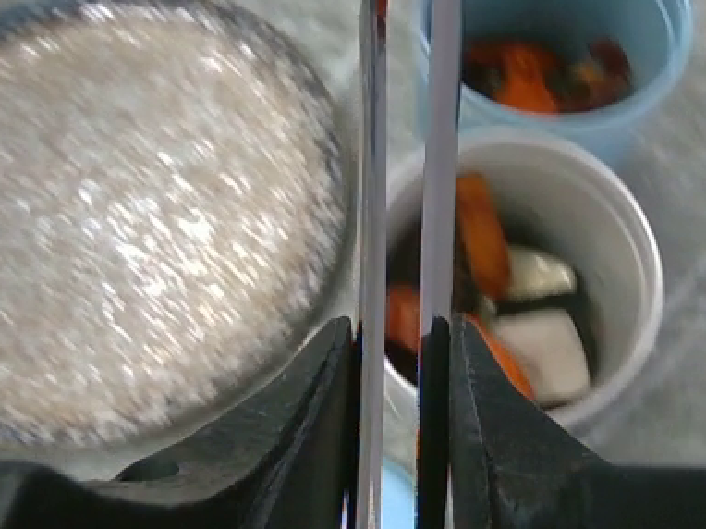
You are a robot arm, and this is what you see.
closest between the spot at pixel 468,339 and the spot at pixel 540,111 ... spot at pixel 468,339
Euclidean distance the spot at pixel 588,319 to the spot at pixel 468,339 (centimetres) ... 18.2
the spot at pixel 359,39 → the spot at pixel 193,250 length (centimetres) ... 16.5
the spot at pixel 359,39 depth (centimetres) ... 44.8
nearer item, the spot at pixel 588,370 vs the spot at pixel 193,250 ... spot at pixel 588,370
